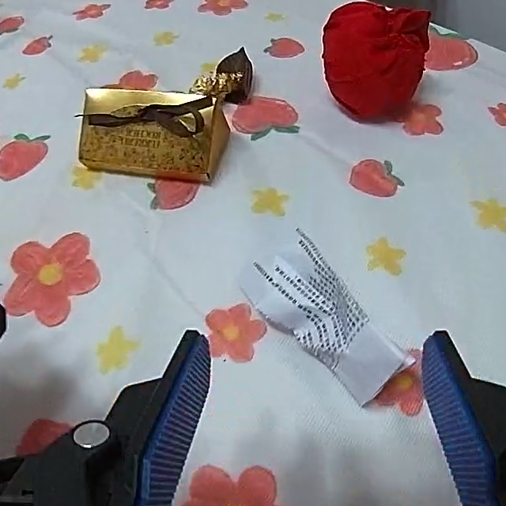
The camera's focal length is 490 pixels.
<question>Hey, how wide's the red cloth?</question>
<answer>About 0.073 m</answer>
